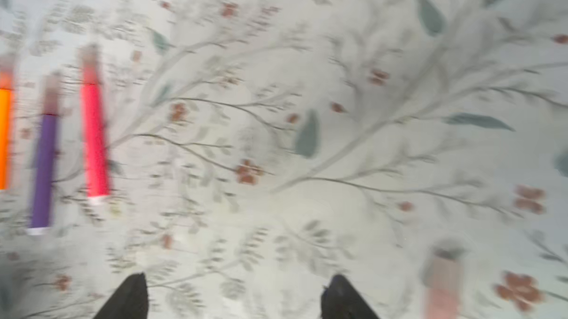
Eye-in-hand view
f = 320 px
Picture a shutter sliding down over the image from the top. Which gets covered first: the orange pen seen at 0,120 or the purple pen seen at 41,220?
the orange pen
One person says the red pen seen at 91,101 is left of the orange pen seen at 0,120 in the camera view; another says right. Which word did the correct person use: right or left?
right
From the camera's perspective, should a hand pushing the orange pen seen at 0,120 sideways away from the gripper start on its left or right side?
right
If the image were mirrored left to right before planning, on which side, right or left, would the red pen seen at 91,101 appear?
right
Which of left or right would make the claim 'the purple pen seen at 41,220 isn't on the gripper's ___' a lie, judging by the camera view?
left
